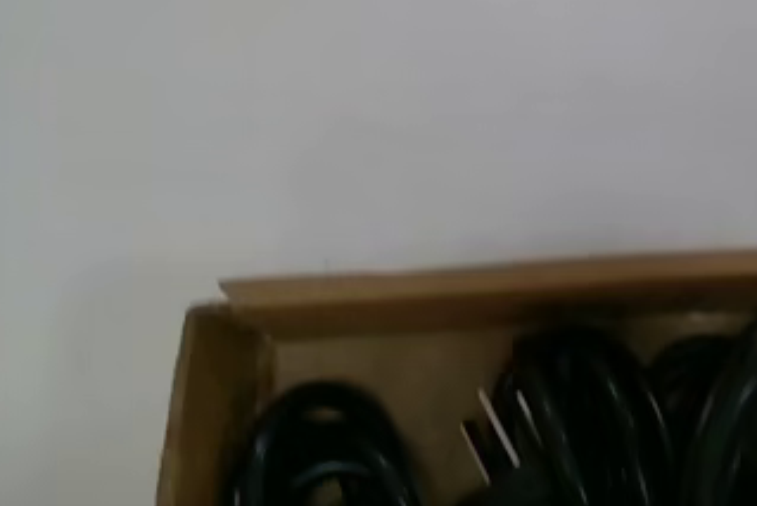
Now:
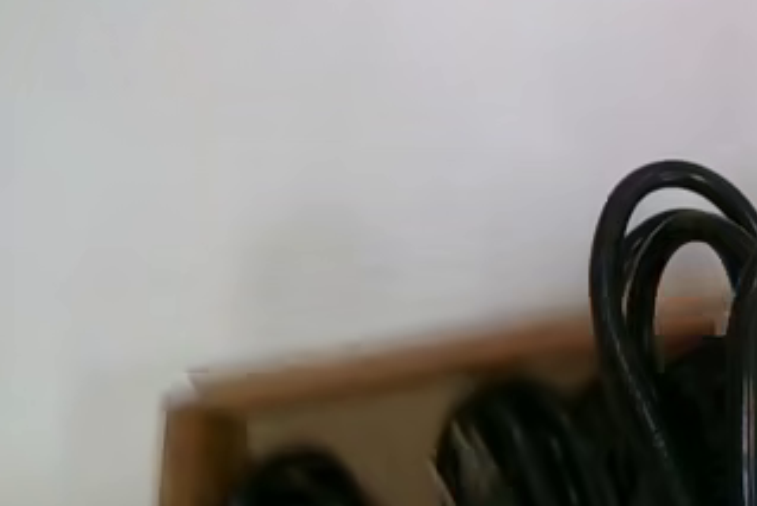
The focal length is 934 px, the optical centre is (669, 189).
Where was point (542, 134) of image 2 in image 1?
[638, 54]
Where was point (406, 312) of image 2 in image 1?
[469, 239]
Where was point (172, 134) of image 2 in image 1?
[219, 8]
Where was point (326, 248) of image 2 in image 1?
[383, 156]
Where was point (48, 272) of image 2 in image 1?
[62, 149]
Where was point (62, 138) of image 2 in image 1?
[93, 0]
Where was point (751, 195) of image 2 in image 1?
out of view
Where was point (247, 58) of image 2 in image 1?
out of view
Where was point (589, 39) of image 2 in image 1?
out of view
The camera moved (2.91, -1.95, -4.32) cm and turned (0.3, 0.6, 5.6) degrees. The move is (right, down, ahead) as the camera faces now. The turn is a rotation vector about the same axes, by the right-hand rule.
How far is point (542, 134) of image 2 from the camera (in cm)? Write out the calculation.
Match in image 1: (638, 54)
Lens distortion: small
With the camera's turn undone = (638, 54) rotated by (-0.3, -0.6, -5.6) degrees = (615, 63)
Parallax in x = 615 - 542 = 73 px
Pixels from centre = 615 - 669 = -54 px
Depth = (focal length * move right - pixels from centre * move ahead) / parallax = (934 * 2.91 - (-54) * (-4.32)) / 73 = (2717.94 - 233.28) / 73 = 2484.66 / 73 = 34.0 cm
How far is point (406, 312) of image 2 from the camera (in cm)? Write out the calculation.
Match in image 1: (469, 239)
Lens distortion: small
With the camera's turn undone = (469, 239) rotated by (-0.3, -0.6, -5.6) degrees = (465, 264)
Parallax in x = 465 - 406 = 59 px
Pixels from centre = 465 - 669 = -204 px
Depth = (focal length * move right - pixels from centre * move ahead) / parallax = (934 * 2.91 - (-204) * (-4.32)) / 59 = (2717.94 - 881.28) / 59 = 1836.66 / 59 = 31.1 cm
